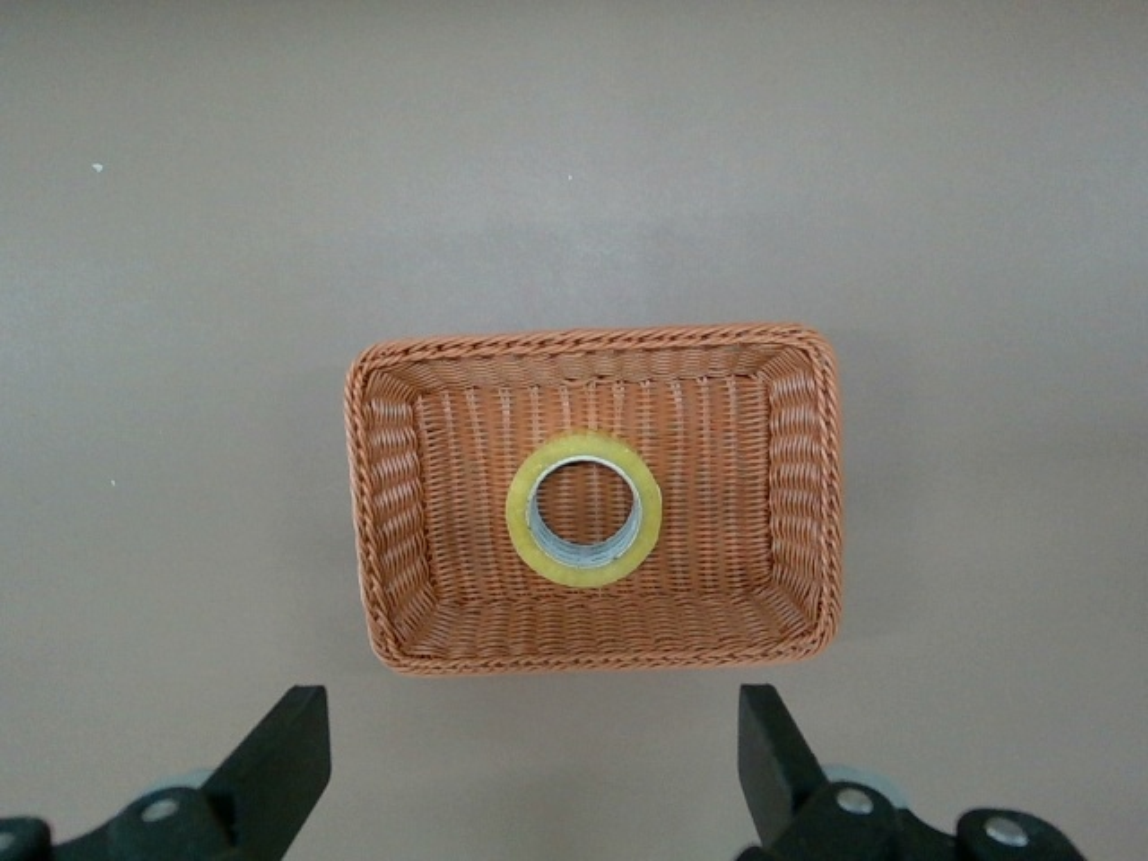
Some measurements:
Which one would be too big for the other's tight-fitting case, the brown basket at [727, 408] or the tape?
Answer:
the brown basket
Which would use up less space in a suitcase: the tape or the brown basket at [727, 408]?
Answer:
the tape
